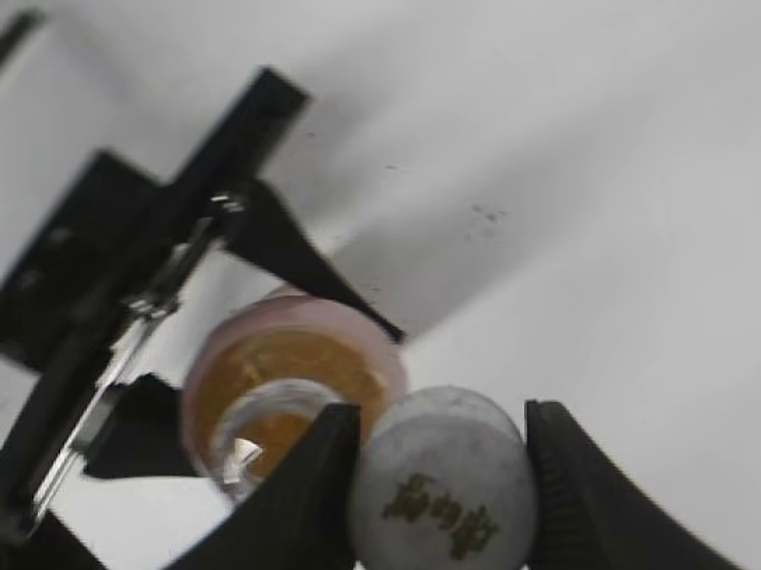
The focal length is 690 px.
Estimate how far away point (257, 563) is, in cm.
7.3
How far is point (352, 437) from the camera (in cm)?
10.6
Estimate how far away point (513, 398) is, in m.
0.373
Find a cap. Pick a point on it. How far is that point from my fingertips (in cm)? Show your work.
Where the fingertips would meet: pixel (445, 453), depth ≈ 12.1 cm
Cap: pixel (442, 495), depth ≈ 10.1 cm
Ahead = object depth − fingertip depth = 10.1 − 12.1 = -2.0 cm
Right of the fingertips ≈ 0.0 cm
Down from the fingertips ≈ 0.2 cm
Straight-line distance = √(ahead² + right² + down²) = √((-2.0)² + 0.0² + 0.2²) = 2.0 cm
